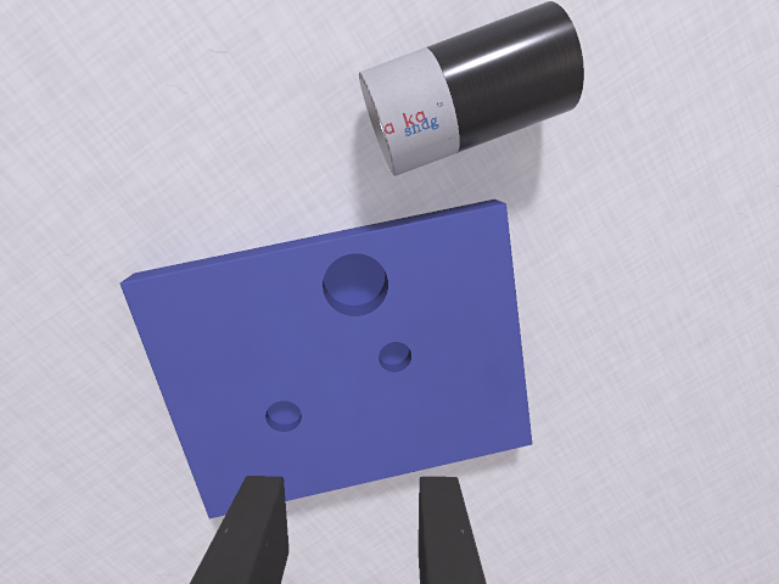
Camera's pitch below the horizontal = 71 degrees
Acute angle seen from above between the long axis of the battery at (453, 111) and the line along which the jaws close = 19 degrees
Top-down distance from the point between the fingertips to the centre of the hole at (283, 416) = 3 cm
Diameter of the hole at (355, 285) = 2 cm
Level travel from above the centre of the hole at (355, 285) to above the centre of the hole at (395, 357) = 3 cm
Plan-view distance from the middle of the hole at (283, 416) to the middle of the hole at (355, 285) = 6 cm
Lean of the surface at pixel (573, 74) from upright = 70 degrees
